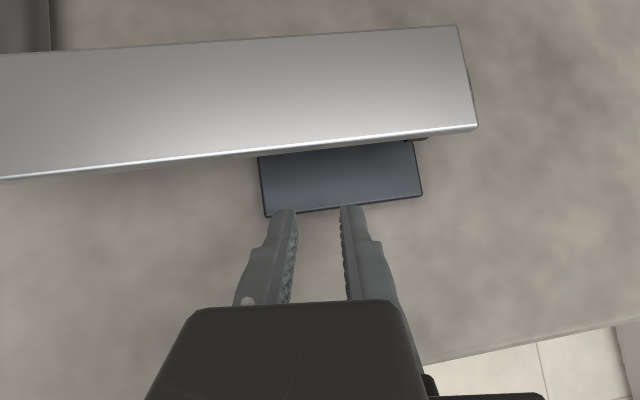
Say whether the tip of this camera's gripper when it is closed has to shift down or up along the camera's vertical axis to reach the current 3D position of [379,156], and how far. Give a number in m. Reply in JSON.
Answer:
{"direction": "up", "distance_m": 0.038}

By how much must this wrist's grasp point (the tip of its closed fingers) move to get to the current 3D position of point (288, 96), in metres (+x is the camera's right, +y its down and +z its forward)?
(-0.012, -0.054, -0.029)

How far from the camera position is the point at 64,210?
194 millimetres

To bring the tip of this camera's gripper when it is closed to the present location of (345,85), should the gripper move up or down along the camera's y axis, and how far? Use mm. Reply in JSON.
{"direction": "up", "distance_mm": 59}

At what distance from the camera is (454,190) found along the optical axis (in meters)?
0.223

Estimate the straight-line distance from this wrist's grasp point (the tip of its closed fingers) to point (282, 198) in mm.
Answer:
41

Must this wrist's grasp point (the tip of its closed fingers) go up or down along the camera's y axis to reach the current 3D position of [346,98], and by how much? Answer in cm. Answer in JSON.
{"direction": "up", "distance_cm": 5.4}

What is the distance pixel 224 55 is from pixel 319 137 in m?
0.051

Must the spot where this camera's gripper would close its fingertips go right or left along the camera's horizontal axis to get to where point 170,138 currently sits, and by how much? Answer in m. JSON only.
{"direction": "left", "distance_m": 0.057}

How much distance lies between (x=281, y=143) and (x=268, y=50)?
0.040 m

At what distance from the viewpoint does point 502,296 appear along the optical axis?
0.217 metres

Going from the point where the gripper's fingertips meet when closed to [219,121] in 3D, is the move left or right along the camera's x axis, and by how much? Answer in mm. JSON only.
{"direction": "left", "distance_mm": 39}

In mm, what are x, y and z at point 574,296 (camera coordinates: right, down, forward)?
(167, 64, 222)

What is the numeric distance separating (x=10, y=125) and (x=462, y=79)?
181 millimetres

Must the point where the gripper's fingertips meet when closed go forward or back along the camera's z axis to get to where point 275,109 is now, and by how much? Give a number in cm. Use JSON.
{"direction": "back", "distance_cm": 3.1}

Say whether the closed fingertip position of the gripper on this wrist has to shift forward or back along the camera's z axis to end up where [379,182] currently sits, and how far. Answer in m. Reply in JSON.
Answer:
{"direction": "forward", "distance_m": 0.041}

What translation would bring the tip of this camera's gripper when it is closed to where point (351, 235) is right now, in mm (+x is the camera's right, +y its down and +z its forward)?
(13, 3, -33)

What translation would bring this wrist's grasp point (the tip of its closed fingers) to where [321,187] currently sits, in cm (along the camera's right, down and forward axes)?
(0.2, -1.9, 3.6)

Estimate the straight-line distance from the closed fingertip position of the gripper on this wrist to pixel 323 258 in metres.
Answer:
0.046

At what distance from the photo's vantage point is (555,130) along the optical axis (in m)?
0.238
